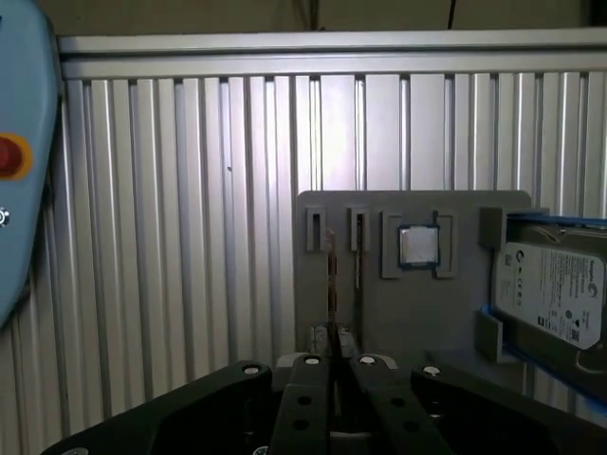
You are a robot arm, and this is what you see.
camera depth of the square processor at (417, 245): 31.6cm
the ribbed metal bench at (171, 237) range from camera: 33.4cm
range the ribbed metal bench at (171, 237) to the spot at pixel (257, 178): 9.3cm
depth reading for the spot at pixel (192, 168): 33.0cm
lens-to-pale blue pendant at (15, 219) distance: 30.0cm
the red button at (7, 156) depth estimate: 27.9cm
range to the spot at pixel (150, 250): 33.5cm
